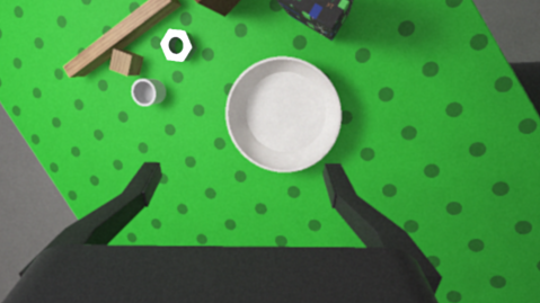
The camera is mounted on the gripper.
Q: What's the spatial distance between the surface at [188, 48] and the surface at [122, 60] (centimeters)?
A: 8.2 centimeters
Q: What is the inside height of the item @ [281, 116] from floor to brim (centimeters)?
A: 2.7 centimeters
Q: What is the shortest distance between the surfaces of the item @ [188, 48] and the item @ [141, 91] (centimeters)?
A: 3.3 centimeters
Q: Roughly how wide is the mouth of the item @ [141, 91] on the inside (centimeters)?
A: 2.7 centimeters
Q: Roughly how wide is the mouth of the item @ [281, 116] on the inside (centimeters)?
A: 11.8 centimeters
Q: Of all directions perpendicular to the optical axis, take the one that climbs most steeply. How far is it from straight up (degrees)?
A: 71 degrees
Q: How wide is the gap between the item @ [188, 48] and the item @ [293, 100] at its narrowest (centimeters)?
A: 6.7 centimeters
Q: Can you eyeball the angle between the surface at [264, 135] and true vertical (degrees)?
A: 89 degrees
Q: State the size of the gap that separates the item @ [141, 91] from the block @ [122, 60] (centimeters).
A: 1.2 centimeters
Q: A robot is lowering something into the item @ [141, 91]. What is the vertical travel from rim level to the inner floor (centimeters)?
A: 1.8 centimeters
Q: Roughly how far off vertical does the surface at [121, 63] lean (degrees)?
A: 90 degrees
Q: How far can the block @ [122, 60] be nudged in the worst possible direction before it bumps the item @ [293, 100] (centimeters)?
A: 12.6 centimeters
